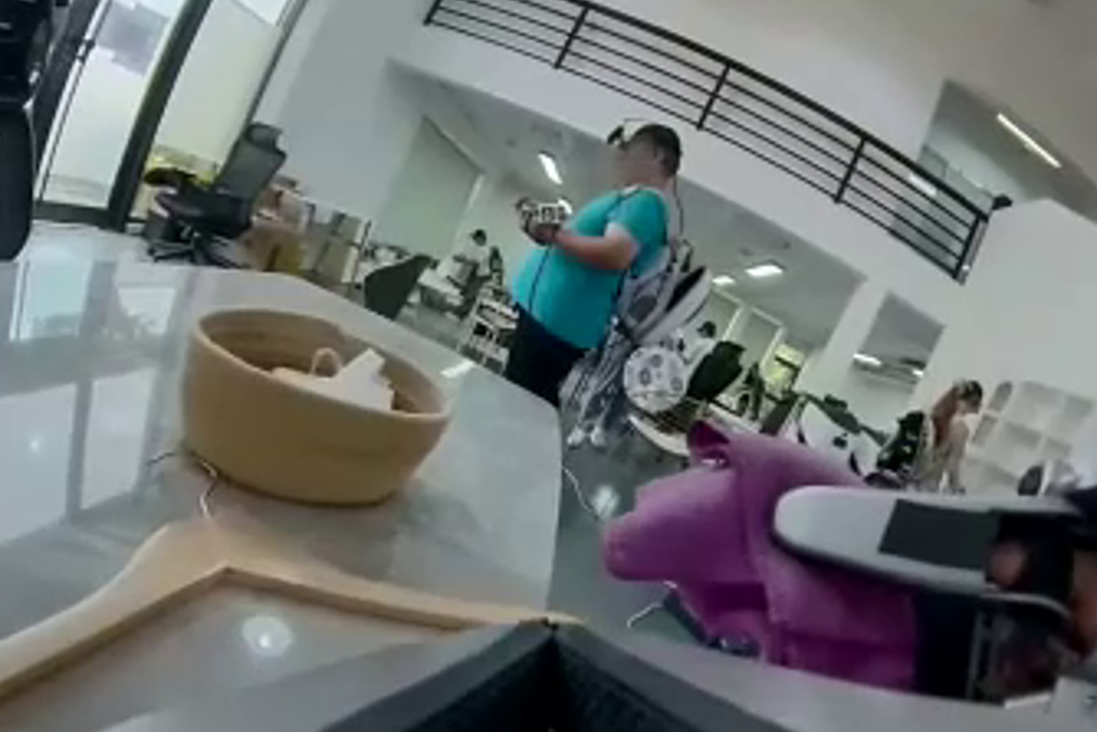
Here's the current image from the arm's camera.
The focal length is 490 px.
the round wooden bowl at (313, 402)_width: 20.0 cm
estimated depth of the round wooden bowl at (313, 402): 31.4 cm
